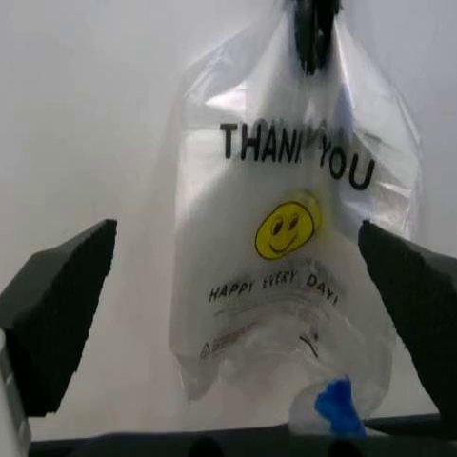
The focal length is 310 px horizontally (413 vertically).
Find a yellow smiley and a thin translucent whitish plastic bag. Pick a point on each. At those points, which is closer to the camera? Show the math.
Yellow smiley: at (293, 223), depth ≈ 41.2 cm
Thin translucent whitish plastic bag: at (291, 156), depth ≈ 37.2 cm
Depths: 37.2 < 41.2
Closer: thin translucent whitish plastic bag
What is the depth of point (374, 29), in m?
0.382
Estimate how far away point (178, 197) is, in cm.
32.8
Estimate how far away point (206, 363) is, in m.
0.392
